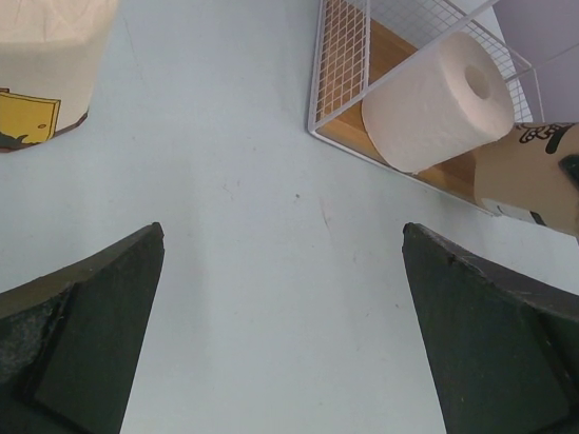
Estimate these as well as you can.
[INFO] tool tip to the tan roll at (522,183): 13.3 in
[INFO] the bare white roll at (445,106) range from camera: 14.1 in
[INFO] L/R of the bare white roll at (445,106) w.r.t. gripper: right
